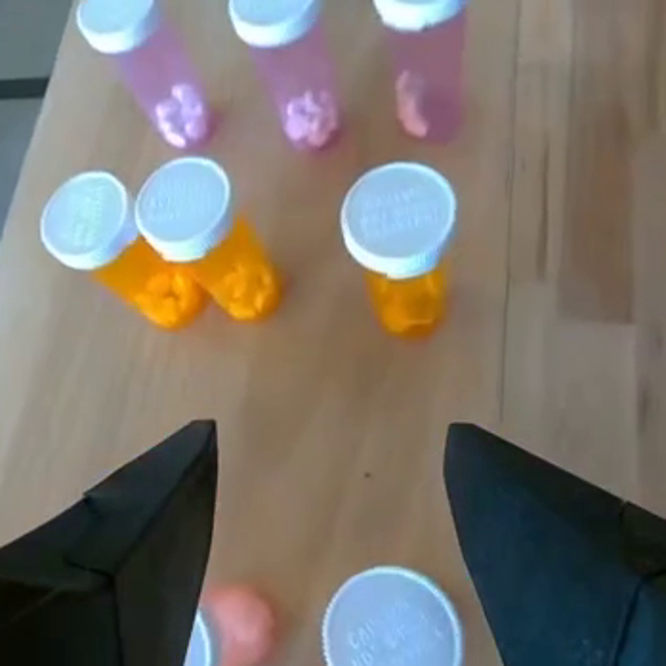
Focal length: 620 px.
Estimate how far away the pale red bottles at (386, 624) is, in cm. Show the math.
Actual span ≈ 2.6 cm
Edges: (323, 624), (460, 624)
Span in the image = 460 − 323 = 137 px
Depth = focal length × actual span / span in the image = 620 × 2.6 / 137 = 11.8 cm
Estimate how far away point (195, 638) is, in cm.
12.4
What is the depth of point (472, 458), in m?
0.095
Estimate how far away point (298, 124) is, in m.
0.214
